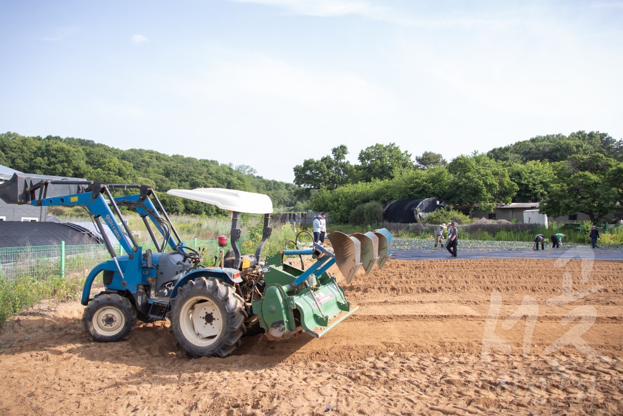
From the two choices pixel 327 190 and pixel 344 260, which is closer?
pixel 344 260

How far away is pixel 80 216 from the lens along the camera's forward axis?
24047 millimetres

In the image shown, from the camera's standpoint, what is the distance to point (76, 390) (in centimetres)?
442

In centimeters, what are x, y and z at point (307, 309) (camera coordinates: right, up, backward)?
(-5, -123, -530)

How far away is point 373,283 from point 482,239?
15097 mm

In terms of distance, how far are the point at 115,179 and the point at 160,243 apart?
30.0 meters

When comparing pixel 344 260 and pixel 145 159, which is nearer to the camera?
pixel 344 260

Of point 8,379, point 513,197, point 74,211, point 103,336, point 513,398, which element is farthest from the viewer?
point 513,197

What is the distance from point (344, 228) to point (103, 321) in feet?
87.2

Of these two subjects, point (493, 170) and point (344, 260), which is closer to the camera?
point (344, 260)

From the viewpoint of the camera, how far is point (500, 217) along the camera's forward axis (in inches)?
1262

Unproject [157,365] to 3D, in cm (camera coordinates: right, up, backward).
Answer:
(-181, -186, -515)

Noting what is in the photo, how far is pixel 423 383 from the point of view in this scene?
14.2ft

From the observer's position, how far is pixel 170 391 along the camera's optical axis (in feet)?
14.2

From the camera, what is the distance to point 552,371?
4.59 meters

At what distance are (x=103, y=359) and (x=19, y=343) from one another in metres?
1.46

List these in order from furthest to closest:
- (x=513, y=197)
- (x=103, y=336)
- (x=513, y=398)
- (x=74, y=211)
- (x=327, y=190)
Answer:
(x=327, y=190) > (x=513, y=197) > (x=74, y=211) > (x=103, y=336) > (x=513, y=398)

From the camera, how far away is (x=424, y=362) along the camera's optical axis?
4.97 meters

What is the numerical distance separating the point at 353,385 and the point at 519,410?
1.50m

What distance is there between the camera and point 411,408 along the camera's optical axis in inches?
147

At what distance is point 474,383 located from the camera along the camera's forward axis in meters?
4.30

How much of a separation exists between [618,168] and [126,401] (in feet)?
82.7

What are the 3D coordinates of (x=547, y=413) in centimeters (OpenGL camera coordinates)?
(197, -171, -365)
